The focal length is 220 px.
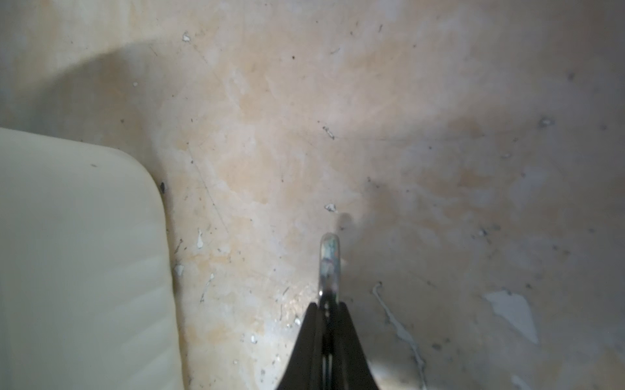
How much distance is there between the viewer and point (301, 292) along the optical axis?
102mm

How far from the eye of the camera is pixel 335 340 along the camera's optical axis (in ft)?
0.23

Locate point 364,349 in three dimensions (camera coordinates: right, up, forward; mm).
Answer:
(21, -63, 94)

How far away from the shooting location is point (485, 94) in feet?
0.26

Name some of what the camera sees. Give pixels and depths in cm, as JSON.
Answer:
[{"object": "wrench", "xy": [329, 263], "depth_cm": 9.1}, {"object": "table", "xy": [439, 135], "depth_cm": 8.3}]

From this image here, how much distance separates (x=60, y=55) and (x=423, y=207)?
247 millimetres

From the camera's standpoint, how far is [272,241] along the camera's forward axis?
0.348 ft

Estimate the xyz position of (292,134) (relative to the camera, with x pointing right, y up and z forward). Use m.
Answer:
(-0.010, 0.025, 0.101)

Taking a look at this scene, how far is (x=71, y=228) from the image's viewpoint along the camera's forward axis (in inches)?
3.15

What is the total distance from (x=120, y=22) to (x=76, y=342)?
0.16m

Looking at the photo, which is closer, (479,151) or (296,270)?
(479,151)

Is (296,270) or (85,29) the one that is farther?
(85,29)

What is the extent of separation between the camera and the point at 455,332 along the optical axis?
0.08m

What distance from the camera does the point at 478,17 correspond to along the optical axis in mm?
78

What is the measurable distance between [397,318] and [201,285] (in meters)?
0.10

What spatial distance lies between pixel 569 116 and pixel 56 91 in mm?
282

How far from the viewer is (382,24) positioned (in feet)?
0.29

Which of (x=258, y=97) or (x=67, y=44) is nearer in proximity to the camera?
(x=258, y=97)
